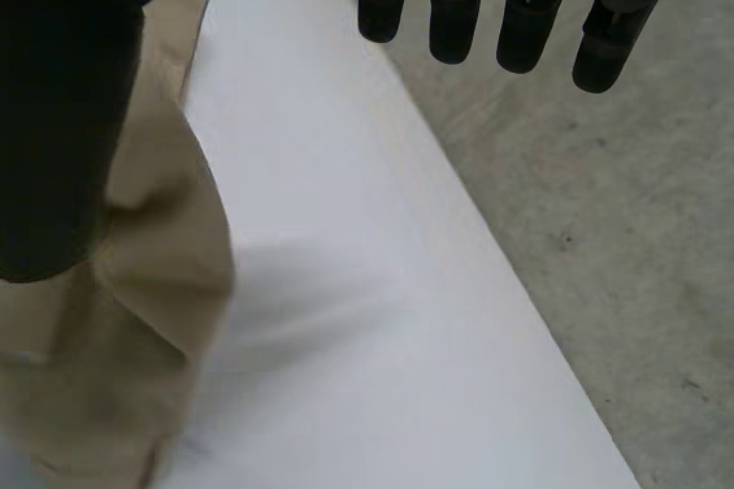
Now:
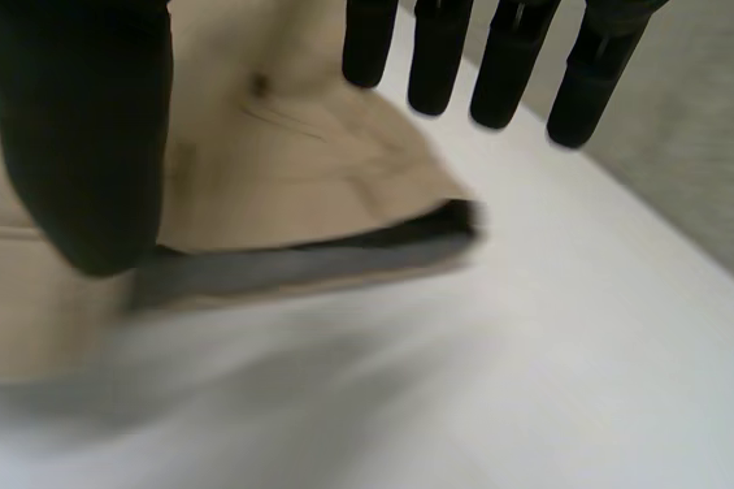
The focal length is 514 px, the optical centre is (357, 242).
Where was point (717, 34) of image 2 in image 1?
[563, 39]
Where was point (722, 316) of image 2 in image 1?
[481, 302]
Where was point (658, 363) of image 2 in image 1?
[380, 325]
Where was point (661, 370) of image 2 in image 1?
[381, 331]
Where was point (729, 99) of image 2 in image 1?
[557, 106]
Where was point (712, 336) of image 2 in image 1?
[458, 316]
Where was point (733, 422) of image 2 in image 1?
[430, 393]
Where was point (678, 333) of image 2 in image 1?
[422, 305]
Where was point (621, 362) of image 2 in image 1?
[338, 314]
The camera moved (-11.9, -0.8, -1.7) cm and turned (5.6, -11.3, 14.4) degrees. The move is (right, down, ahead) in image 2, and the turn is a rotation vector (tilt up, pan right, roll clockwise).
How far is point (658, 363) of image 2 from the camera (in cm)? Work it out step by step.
Match in image 1: (380, 325)
Lens distortion: small
Without the rotation = (380, 325) rotated by (-5.6, 11.3, -14.4) degrees = (512, 359)
Shift in x = 512 - 658 = -146 px
Pixels from centre = 512 - 357 = 155 px
Depth = (focal length · move right - pixels from centre · move ahead) / shift = (514 · (-11.9) - 155 · (-1.7)) / (-146) = (-6116.6 - (-263.5)) / (-146) = -5853.1 / (-146) = 40.1 cm
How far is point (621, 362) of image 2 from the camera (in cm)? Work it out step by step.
Match in image 1: (338, 314)
Lens distortion: small
Without the rotation = (338, 314) rotated by (-5.6, 11.3, -14.4) degrees = (465, 357)
Shift in x = 465 - 621 = -156 px
Pixels from centre = 465 - 357 = 108 px
Depth = (focal length · move right - pixels from centre · move ahead) / shift = (514 · (-11.9) - 108 · (-1.7)) / (-156) = (-6116.6 - (-183.6)) / (-156) = -5933 / (-156) = 38.0 cm
